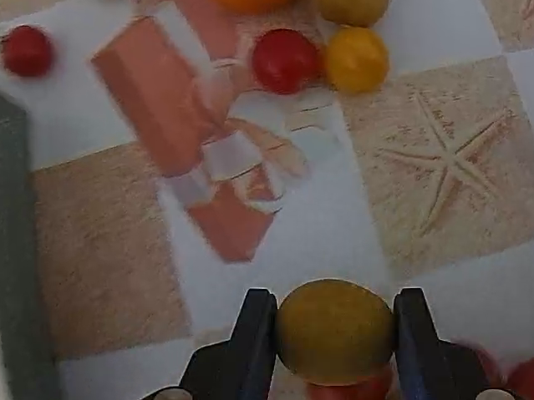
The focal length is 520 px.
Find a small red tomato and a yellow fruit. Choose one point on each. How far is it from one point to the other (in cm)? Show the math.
Small red tomato: at (286, 62), depth ≈ 15.6 cm
Yellow fruit: at (332, 330), depth ≈ 10.6 cm
Offset in the image plane ≈ 6.9 cm
Depth offset = 15.6 - 10.6 = 5.0 cm
Distance = sqrt(offset in the image plane^2 + depth offset^2) = sqrt(6.9^2 + 5.0^2) = 8.5 cm
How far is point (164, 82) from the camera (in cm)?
16.8
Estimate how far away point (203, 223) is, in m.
0.158
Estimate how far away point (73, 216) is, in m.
0.156
